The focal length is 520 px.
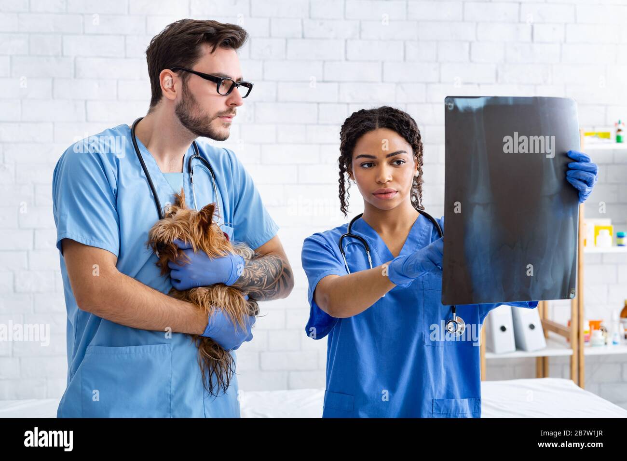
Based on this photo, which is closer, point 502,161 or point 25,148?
point 502,161

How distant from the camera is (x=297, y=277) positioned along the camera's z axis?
10.1 feet

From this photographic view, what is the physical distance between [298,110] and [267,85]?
23 cm

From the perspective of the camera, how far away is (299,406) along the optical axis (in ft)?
7.34

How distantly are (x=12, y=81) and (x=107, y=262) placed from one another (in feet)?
7.30

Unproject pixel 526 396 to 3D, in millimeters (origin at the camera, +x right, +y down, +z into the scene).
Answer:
(963, 750, 2359)

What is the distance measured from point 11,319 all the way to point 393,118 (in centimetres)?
255

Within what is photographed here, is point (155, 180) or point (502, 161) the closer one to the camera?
point (502, 161)

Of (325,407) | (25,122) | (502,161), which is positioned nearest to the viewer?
(502,161)

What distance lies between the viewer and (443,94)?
124 inches

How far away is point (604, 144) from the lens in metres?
2.98

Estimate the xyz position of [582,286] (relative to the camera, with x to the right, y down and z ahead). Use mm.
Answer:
(1552, 321, 3018)

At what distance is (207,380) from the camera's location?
1305 mm

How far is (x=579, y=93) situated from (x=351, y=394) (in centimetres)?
287

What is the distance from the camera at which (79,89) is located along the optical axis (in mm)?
2881

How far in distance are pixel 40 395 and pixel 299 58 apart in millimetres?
2402

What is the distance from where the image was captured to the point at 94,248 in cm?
116

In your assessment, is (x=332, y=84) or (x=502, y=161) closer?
(x=502, y=161)

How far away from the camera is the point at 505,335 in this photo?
297 centimetres

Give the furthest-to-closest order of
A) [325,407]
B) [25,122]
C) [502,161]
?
[25,122]
[325,407]
[502,161]

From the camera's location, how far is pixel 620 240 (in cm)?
309

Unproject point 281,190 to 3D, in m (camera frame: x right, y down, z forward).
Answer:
(-0.19, -0.23, 3.04)

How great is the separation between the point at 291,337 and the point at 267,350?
0.52 ft
